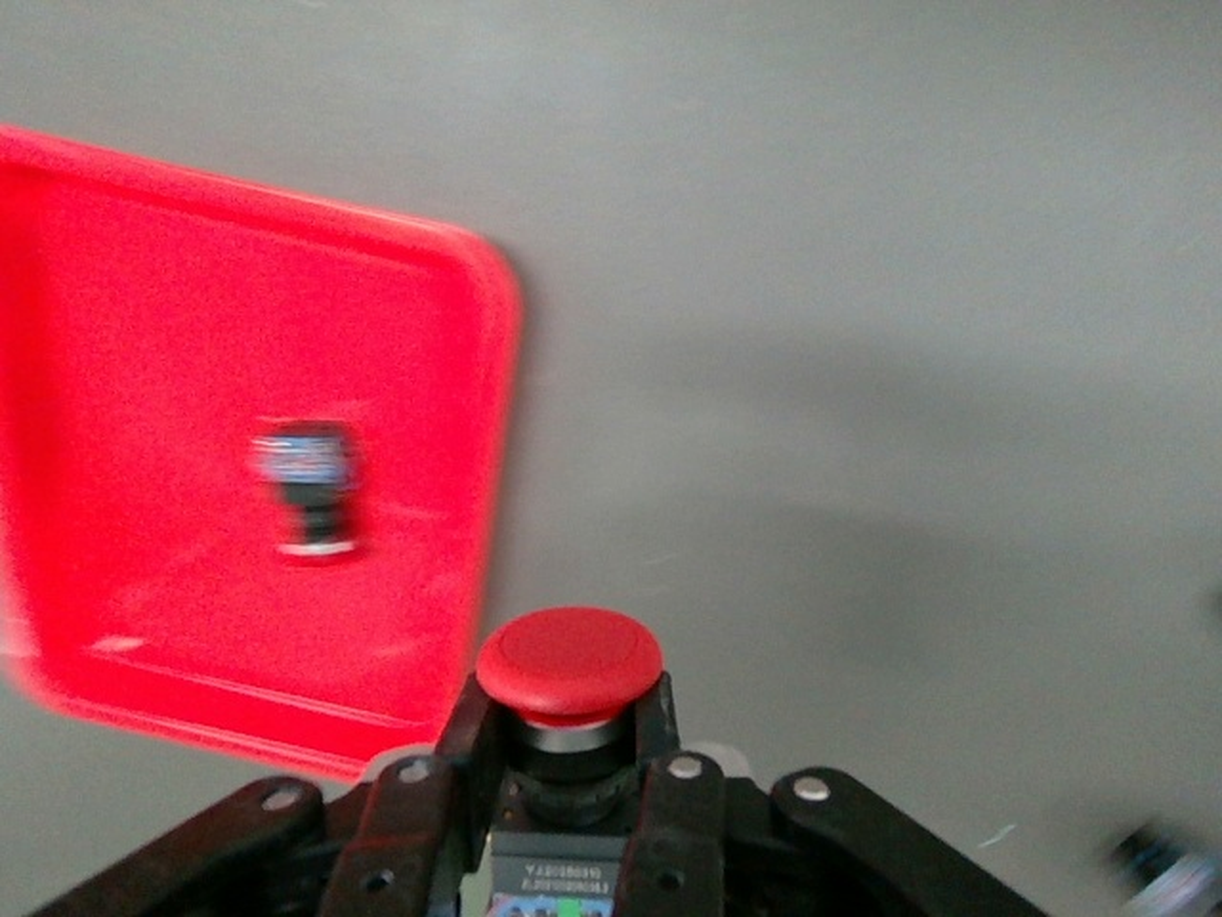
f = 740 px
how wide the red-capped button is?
3.9 centimeters
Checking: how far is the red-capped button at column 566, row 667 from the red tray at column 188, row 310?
32.1 centimeters
